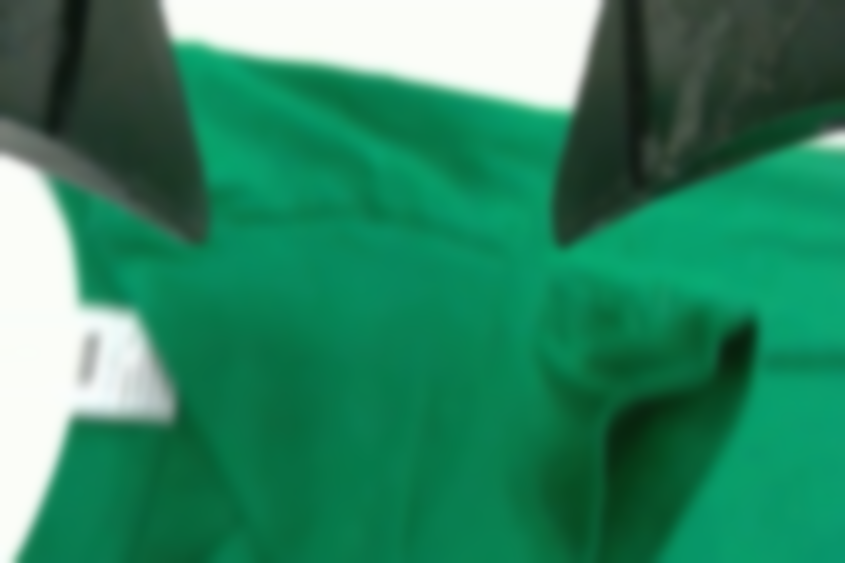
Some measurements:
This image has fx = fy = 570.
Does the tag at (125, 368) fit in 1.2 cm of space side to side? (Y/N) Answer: N
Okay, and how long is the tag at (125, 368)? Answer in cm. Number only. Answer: 3
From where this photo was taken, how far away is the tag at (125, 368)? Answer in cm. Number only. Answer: 17
